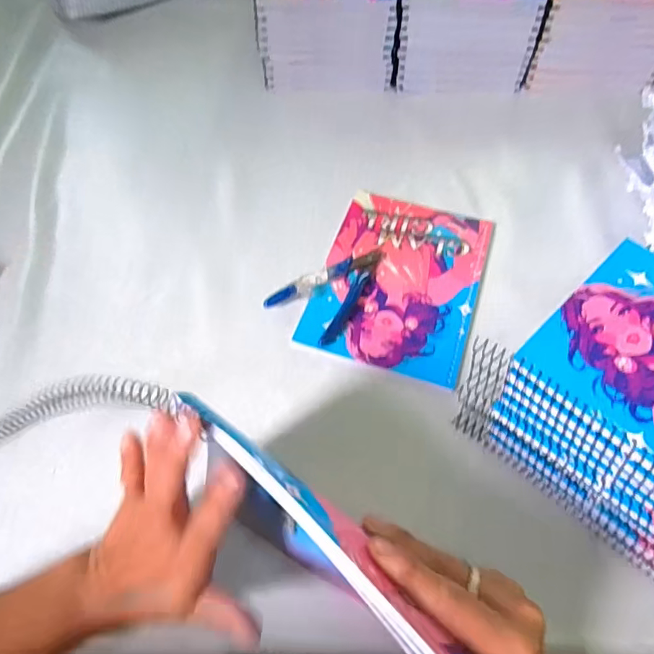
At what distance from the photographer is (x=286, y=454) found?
0.399 metres

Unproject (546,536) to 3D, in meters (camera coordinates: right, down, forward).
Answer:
(0.161, 0.154, 0.372)

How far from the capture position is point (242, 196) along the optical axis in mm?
539

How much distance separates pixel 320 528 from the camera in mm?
239

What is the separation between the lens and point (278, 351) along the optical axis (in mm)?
448

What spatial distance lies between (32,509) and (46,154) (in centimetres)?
40.7

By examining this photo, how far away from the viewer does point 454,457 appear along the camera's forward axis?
395mm

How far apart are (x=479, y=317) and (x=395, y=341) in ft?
0.272

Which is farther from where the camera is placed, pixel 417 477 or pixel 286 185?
pixel 286 185

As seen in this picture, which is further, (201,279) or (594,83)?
(594,83)

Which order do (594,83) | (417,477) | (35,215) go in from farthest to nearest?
(594,83) > (35,215) > (417,477)

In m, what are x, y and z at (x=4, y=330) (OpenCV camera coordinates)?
(-0.291, 0.004, 0.457)

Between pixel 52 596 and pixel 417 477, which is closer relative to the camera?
pixel 52 596

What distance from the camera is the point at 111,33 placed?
71.3 cm

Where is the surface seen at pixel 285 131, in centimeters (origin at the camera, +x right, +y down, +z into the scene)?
(-4.9, -23.1, 59.6)

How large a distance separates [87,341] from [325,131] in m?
0.359

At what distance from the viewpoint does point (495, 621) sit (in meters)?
0.234

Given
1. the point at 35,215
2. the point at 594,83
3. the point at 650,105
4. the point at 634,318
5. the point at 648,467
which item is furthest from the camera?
the point at 594,83

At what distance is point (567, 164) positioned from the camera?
565 millimetres

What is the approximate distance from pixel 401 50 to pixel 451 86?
0.083 meters

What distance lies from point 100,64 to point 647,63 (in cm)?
68.1

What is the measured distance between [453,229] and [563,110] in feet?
0.775

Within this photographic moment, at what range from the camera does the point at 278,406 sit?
1.383ft
